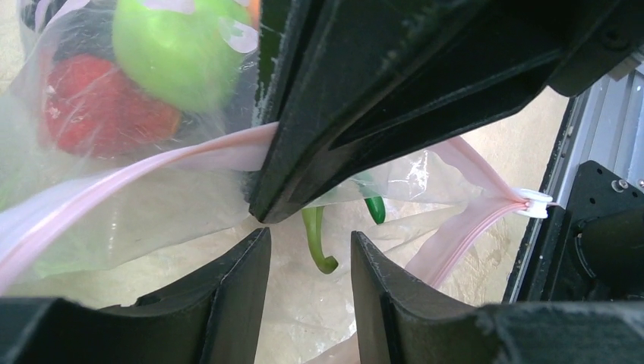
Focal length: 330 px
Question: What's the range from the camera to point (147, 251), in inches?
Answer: around 8.3 inches

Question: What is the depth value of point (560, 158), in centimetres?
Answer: around 33.7 centimetres

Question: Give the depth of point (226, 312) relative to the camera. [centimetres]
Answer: around 8.4 centimetres

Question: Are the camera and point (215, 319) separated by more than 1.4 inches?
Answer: yes

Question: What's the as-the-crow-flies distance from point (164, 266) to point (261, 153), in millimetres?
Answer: around 176 millimetres

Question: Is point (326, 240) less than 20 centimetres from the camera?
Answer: no

